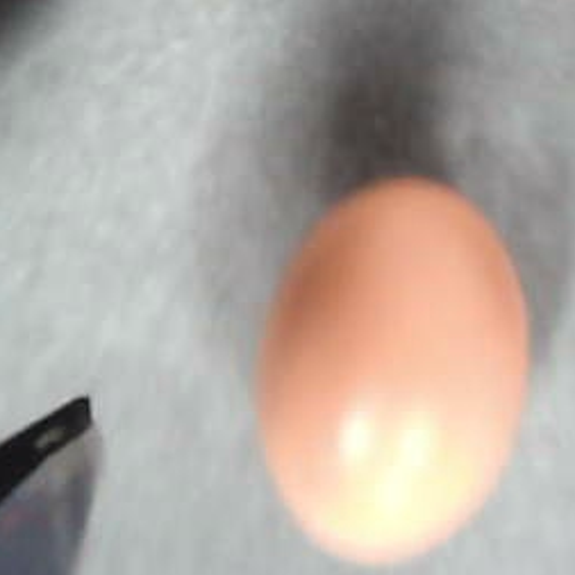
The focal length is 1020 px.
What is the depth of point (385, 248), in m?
0.157
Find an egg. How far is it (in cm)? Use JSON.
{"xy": [398, 367], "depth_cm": 15.0}
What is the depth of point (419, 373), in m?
0.150
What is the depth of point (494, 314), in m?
0.157
